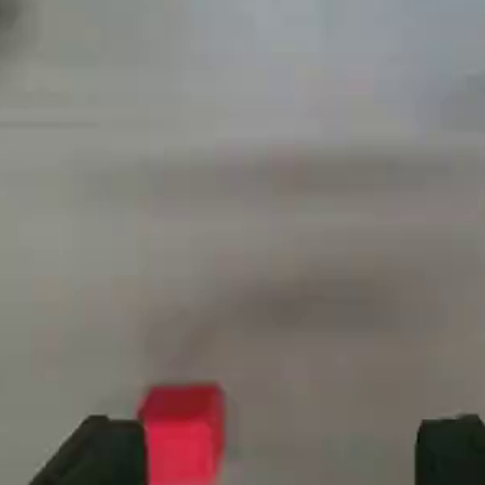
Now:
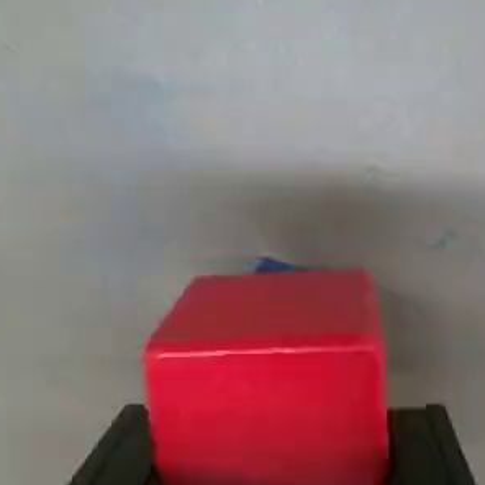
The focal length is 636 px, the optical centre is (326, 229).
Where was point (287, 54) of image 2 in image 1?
out of view
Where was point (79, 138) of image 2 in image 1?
[400, 12]
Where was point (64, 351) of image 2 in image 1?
[402, 148]
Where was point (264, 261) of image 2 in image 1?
out of view
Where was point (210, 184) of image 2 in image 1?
[482, 27]
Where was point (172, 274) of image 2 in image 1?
[464, 87]
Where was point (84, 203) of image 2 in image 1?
[406, 52]
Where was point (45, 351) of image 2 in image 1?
[390, 150]
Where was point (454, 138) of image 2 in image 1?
out of view
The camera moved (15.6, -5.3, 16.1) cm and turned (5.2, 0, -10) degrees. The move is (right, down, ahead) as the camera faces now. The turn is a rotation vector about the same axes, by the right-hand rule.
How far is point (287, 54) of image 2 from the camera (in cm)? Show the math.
Same point in image 1: out of view, so can't triangulate
Depth by eye ≈ 23.0 cm
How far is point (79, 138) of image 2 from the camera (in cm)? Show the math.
Same point in image 1: (400, 12)
Lens distortion: small
Corrected for the turn = (400, 12) rotated by (-5.2, 0, 10) degrees = (429, 90)
Parallax in x = 429 − 79 = 350 px
Pixels from centre = 429 − 326 = 103 px
Depth = (focal length × move right − pixels from centre × move ahead) / parallax = (636 × 15.6 − 103 × 16.1) / 350 = (9921.6 − 1658.3) / 350 = 8263.3 / 350 = 23.6 cm
